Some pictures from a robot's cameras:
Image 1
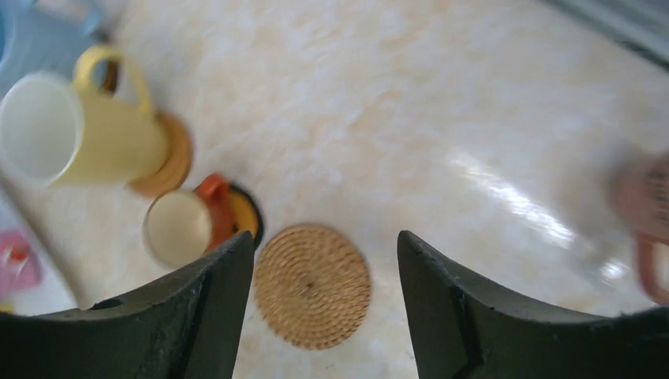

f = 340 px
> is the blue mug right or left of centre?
Left.
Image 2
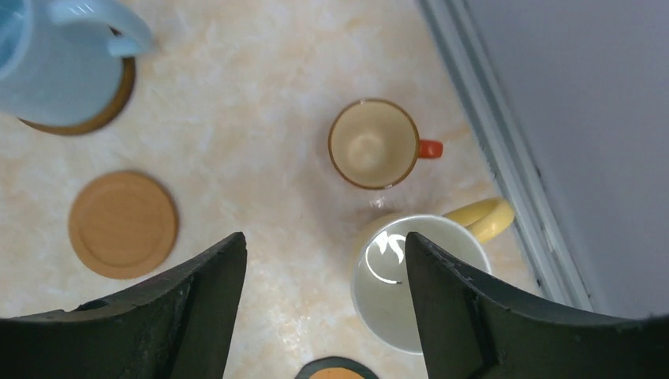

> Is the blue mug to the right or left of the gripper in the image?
Left.
